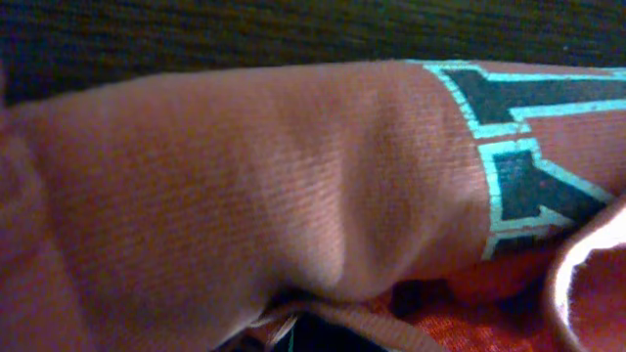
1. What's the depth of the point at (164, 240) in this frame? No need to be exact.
The z-distance from the camera to the point at (164, 240) is 0.06 metres.
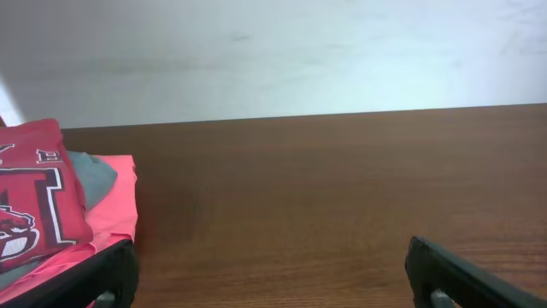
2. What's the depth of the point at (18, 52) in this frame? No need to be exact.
The z-distance from the camera to the point at (18, 52) is 0.54 metres.
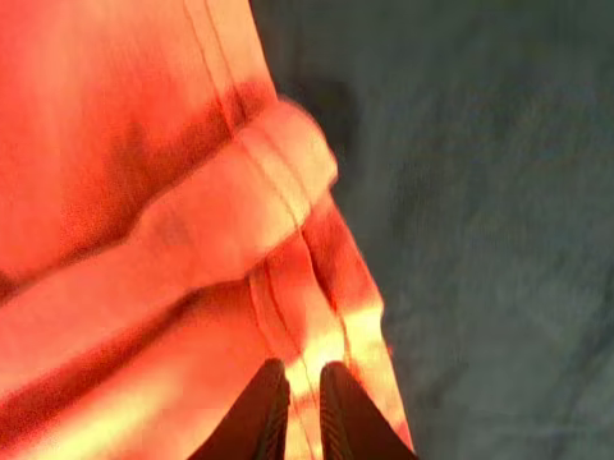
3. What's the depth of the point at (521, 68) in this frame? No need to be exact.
The z-distance from the camera to the point at (521, 68) is 0.13 metres.
